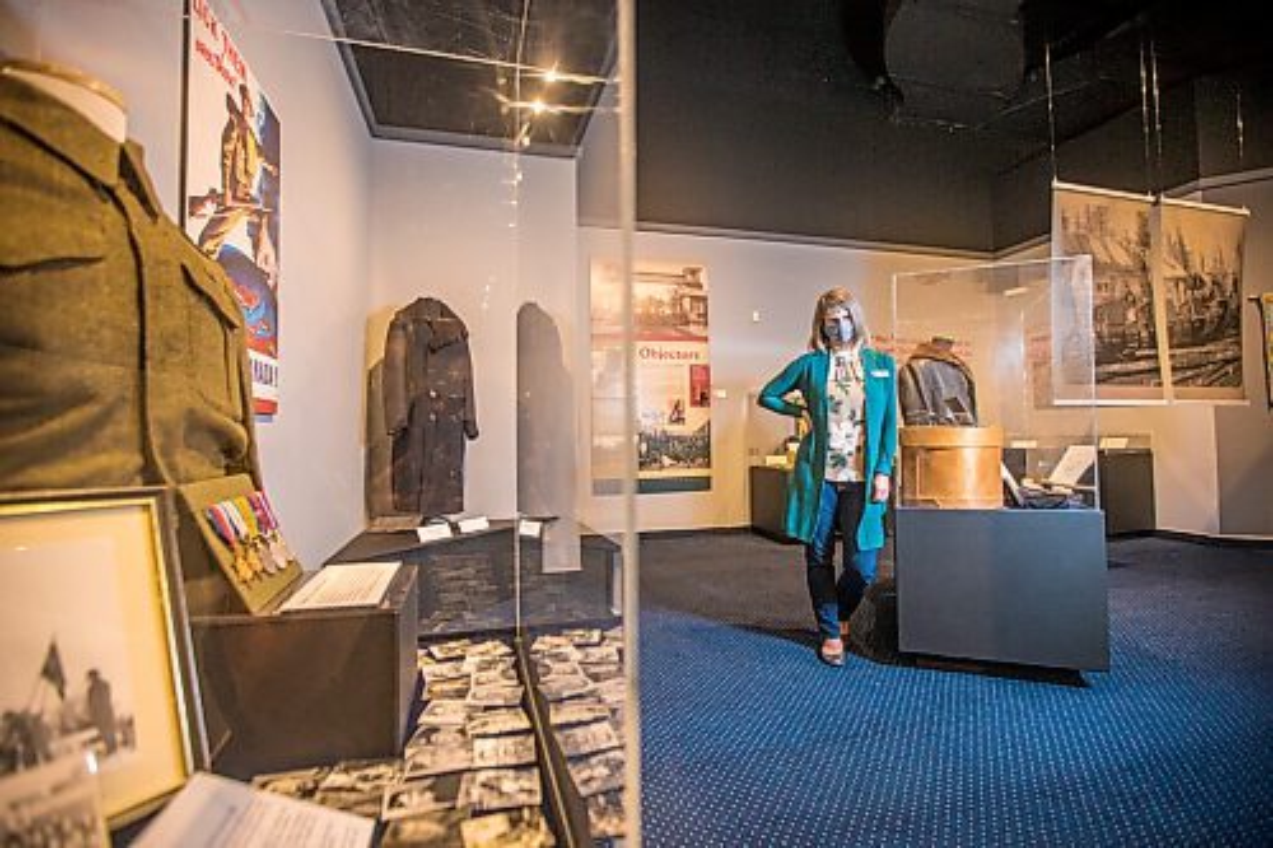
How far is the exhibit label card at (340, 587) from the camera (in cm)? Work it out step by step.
Edges: (278, 611), (401, 563)
Real size ≈ 22.6 cm
Size in the image = √((401 − 278)² + (611 − 563)²) = 132 px
Focal length ≈ 620 px
Distance = focal length × real size / size in the image = 620 × 22.6 / 132 = 106.2 cm
